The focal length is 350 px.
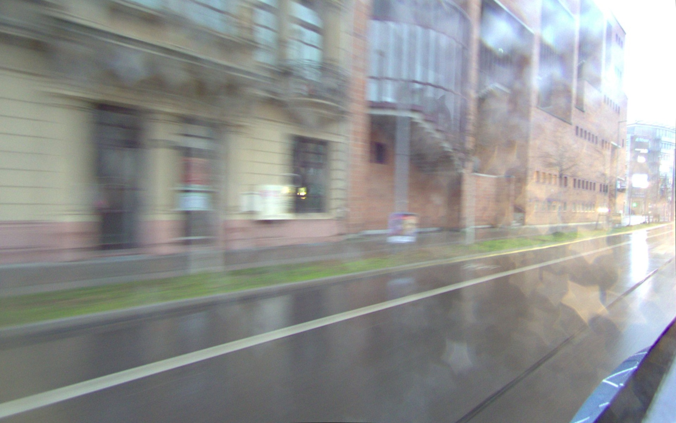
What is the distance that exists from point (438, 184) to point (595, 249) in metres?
7.40

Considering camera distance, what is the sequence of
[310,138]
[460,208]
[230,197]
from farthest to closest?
[460,208]
[310,138]
[230,197]

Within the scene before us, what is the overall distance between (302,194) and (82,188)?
238 inches

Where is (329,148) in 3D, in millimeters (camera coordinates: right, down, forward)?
(-144, -2058, 12622)

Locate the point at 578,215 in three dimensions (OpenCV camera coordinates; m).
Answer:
(21.42, 0.69, 30.54)

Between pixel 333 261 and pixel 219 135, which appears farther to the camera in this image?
pixel 219 135

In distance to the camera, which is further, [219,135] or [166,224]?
[219,135]

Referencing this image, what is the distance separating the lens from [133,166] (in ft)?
29.0

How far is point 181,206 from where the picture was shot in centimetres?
963

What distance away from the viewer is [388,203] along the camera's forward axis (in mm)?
16166

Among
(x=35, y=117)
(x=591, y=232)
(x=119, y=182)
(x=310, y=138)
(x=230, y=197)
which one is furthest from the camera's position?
(x=591, y=232)

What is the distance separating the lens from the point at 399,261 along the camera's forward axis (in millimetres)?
9405

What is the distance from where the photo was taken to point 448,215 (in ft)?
63.1

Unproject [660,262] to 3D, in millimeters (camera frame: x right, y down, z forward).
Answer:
(9550, 1534, 10203)

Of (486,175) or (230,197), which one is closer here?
(230,197)

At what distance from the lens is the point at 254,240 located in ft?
34.1

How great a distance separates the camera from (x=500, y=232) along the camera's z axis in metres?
18.5

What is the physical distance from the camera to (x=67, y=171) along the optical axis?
24.4 feet

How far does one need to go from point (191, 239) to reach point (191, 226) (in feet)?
1.15

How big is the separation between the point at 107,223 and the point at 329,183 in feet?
22.6

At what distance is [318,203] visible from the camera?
1280 centimetres

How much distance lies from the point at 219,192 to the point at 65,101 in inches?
160

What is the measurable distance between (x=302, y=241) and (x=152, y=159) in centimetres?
501
